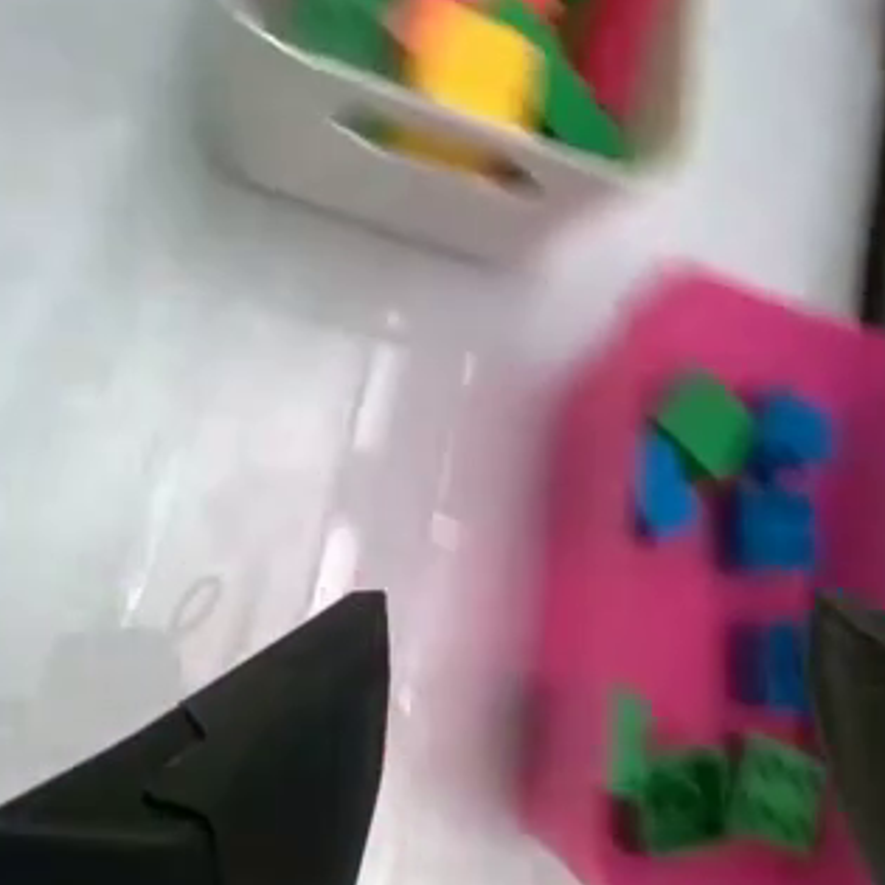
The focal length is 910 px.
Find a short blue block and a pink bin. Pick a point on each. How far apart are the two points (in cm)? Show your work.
Short blue block: at (664, 490), depth ≈ 30.6 cm
Pink bin: at (647, 608), depth ≈ 32.8 cm
Difference across the image ≈ 4.3 cm
Depth difference = 32.8 - 30.6 = 2.2 cm
Straight-line distance = √(difference across the image² + depth difference²) = √(4.3² + 2.2²) = 4.8 cm
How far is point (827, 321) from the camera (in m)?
0.302
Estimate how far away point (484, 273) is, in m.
0.330
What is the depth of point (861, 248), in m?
0.409
